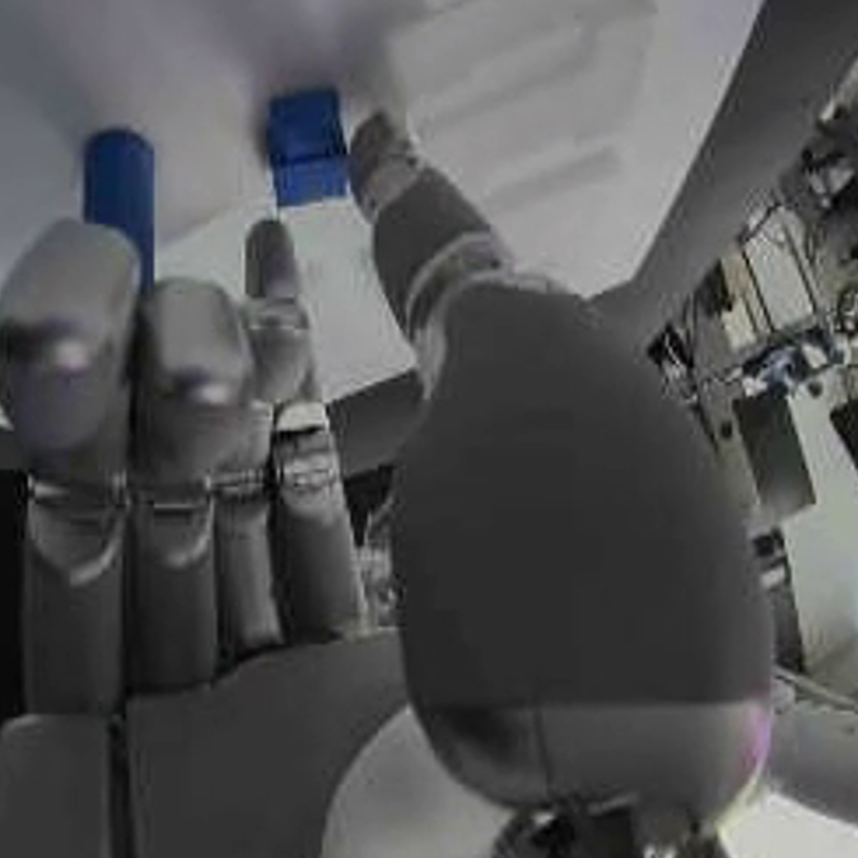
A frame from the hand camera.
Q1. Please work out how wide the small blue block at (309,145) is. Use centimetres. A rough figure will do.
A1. roughly 2 cm

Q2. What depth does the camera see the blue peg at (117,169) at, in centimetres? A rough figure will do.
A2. roughly 9 cm

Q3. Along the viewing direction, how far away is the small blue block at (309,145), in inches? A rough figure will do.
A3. roughly 4 in

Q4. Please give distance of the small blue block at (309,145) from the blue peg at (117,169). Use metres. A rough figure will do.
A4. roughly 0.04 m

